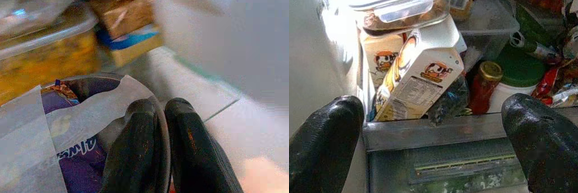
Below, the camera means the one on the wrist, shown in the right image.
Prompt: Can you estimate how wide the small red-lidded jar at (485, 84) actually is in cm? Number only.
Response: 3.8

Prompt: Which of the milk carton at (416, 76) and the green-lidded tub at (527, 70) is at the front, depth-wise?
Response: milk carton

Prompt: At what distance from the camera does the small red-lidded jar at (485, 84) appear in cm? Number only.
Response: 36.4

